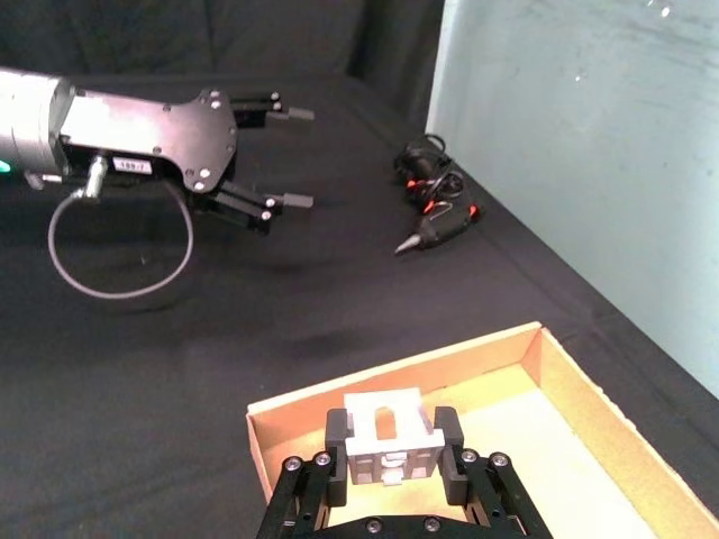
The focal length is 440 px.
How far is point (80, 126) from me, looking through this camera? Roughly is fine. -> 25 centimetres
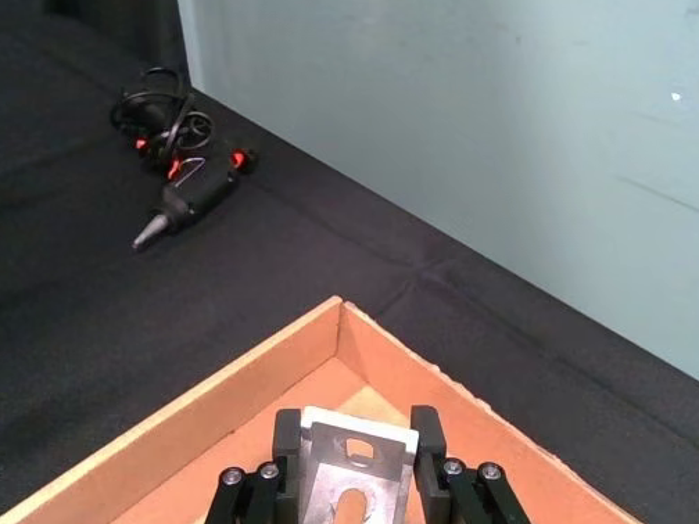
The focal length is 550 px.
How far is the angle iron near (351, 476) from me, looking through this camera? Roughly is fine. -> 16 centimetres
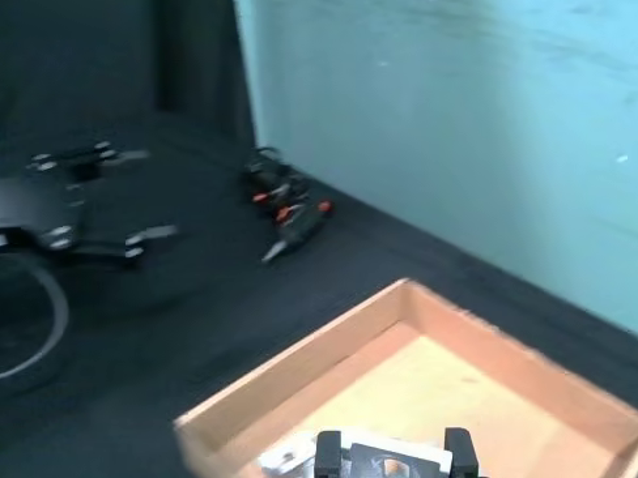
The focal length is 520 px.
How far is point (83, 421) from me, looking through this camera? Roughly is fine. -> 33 centimetres
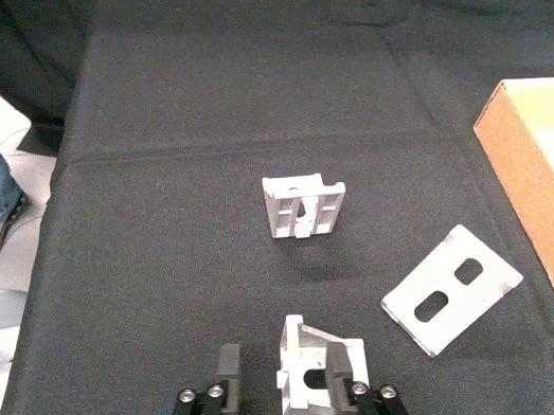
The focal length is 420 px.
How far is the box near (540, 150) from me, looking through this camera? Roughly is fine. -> 23 centimetres
